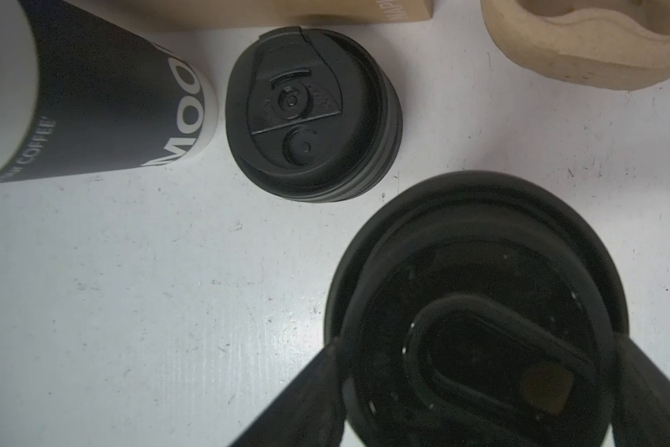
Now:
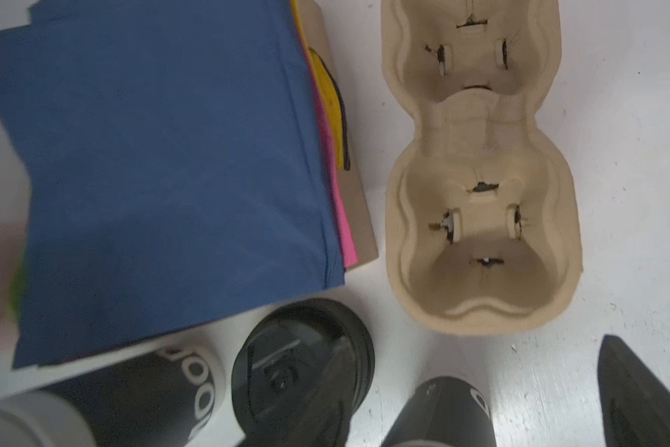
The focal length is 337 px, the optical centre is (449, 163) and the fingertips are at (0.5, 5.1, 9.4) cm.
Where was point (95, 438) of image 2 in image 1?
[40, 63]
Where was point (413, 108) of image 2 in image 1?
out of view
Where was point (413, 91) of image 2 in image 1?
out of view
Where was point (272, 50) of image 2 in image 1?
out of view
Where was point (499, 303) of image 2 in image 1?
[629, 22]
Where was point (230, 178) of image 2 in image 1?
out of view
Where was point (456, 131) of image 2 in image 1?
out of view
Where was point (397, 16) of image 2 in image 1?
out of view
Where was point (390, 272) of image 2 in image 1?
out of view
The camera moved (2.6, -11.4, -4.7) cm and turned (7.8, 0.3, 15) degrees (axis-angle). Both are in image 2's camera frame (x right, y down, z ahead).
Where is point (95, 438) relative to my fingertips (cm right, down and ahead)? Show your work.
In image 1: (40, 63)
Lens distortion: small, but non-square pixels can throw off triangulation
Estimated depth ≈ 16.9 cm
Right of the camera ≈ -17.9 cm
Down from the camera ≈ 12.8 cm
From the fingertips = (right, down, depth) − fingertips = (-17.9, 12.8, 16.9) − (0.5, 5.1, 9.4) = (-18.4, 7.7, 7.5) cm
If I closed now, would that point be between the fingertips? no
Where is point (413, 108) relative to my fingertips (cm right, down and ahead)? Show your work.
In image 1: out of view, so can't triangulate
Estimated depth ≈ 20.1 cm
Right of the camera ≈ -2.1 cm
Down from the camera ≈ -3.1 cm
From the fingertips = (right, down, depth) − fingertips = (-2.1, -3.1, 20.1) − (0.5, 5.1, 9.4) = (-2.6, -8.2, 10.7) cm
If I closed now, would that point be between the fingertips? no
